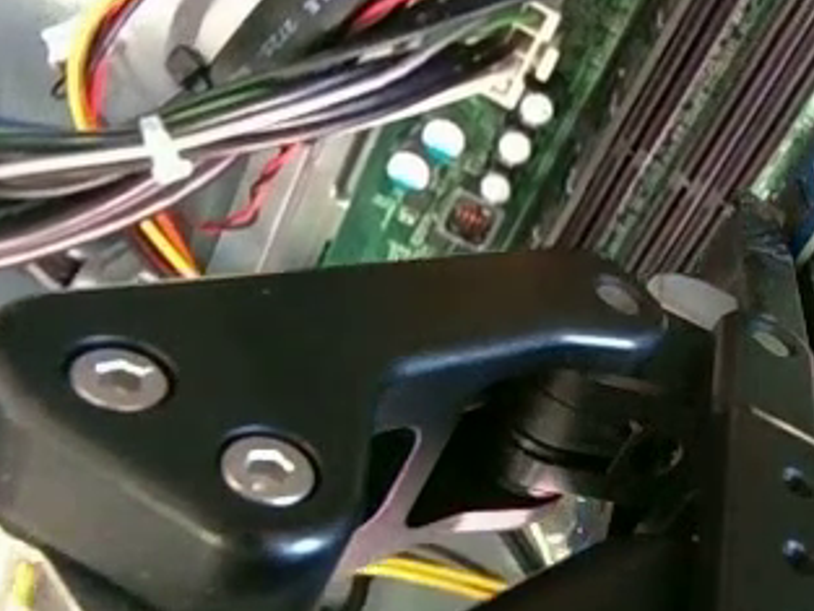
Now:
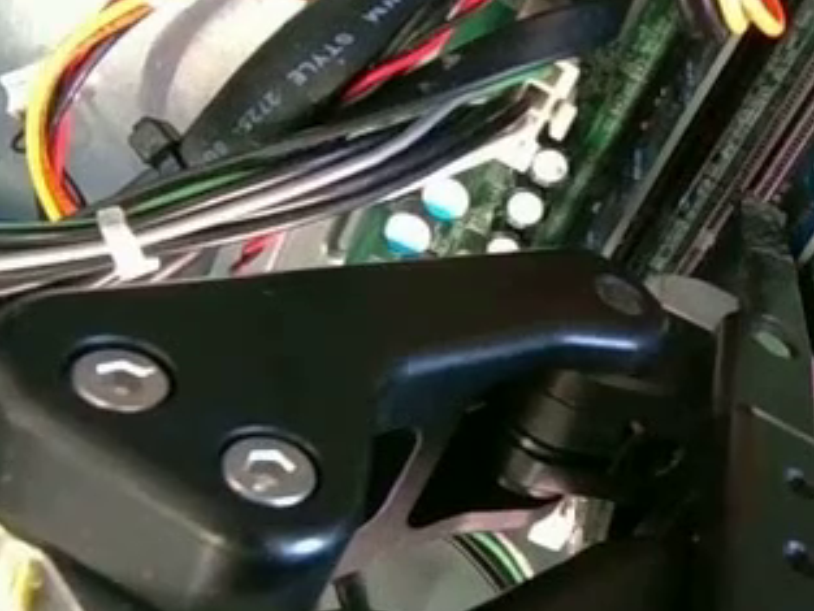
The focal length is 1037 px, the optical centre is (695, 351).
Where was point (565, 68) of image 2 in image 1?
[548, 14]
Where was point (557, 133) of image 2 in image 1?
[542, 75]
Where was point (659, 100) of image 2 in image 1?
[633, 48]
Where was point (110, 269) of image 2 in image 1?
[150, 171]
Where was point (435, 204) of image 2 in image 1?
[434, 146]
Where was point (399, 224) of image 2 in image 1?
[400, 164]
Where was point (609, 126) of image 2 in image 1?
[591, 76]
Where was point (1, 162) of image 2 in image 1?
[38, 113]
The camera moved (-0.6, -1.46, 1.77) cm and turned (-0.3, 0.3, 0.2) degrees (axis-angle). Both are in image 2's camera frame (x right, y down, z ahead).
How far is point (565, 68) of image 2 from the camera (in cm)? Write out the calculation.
Same point in image 1: (548, 14)
Lens distortion: small
With the camera's turn undone = (548, 14) rotated by (0.3, -0.3, -0.2) degrees = (541, 8)
Disparity in y = 8 - 68 = -60 px
Pixels from centre = 8 - 351 = -343 px
Depth = (focal length × move down - pixels from centre × move ahead) / disparity = (1037 × (-1.46) - (-343) × 1.77) / (-60) = (-1514.02 - (-607.11)) / (-60) = -906.91 / (-60) = 15.1 cm
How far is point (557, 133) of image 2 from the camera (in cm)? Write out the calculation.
Same point in image 1: (542, 75)
Lens distortion: small
With the camera's turn undone = (542, 75) rotated by (0.3, -0.3, -0.2) degrees = (535, 70)
Disparity in y = 70 - 133 = -63 px
Pixels from centre = 70 - 351 = -281 px
Depth = (focal length × move down - pixels from centre × move ahead) / disparity = (1037 × (-1.46) - (-281) × 1.77) / (-63) = (-1514.02 - (-497.37)) / (-63) = -1016.65 / (-63) = 16.1 cm
